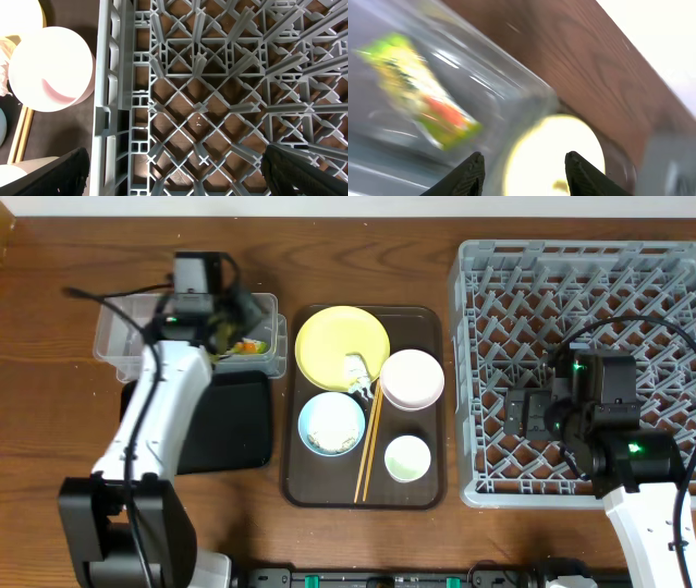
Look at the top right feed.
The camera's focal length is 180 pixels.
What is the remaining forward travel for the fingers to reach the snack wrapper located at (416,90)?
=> 4 inches
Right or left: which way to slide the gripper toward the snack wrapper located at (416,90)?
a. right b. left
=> b
